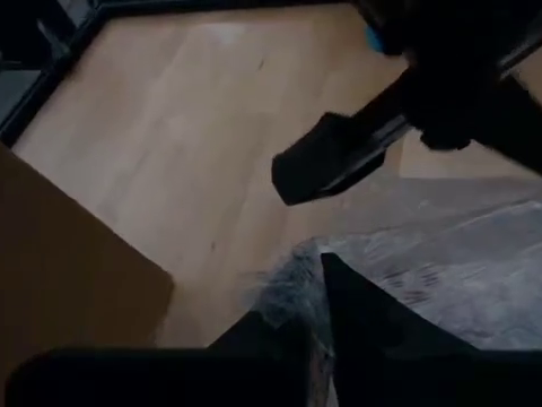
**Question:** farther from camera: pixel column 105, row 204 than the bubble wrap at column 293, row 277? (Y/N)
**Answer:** Y.

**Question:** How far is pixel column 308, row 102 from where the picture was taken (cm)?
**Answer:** 38.4cm.

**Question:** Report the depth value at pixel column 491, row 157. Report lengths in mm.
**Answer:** 296mm.

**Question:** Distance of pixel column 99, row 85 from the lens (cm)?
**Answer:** 50.1cm.

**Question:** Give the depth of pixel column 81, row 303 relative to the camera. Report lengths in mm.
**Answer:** 206mm.

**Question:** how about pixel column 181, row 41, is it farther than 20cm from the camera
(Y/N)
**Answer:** Y.

